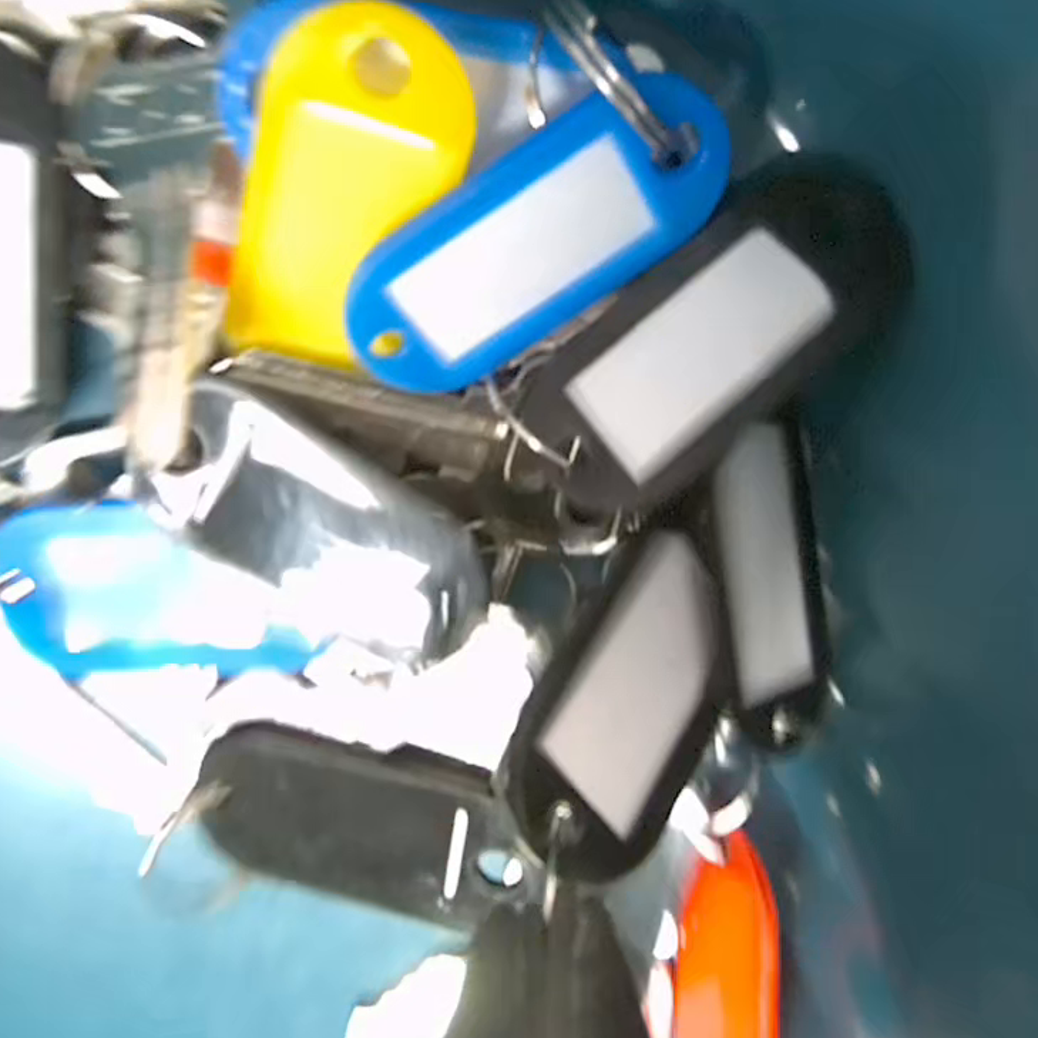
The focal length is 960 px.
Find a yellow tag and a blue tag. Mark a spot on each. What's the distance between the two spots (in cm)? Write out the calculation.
Yellow tag: at (365, 101), depth ≈ 9.9 cm
Blue tag: at (574, 214), depth ≈ 10.8 cm
Offset in the image plane ≈ 2.4 cm
Depth offset = 10.8 − 9.9 = 0.9 cm
Distance = √(offset in the image plane² + depth offset²) = √(2.4² + 0.9²) = 2.6 cm
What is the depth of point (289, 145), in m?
0.101
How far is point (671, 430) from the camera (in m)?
0.110
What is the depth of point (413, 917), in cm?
13.2
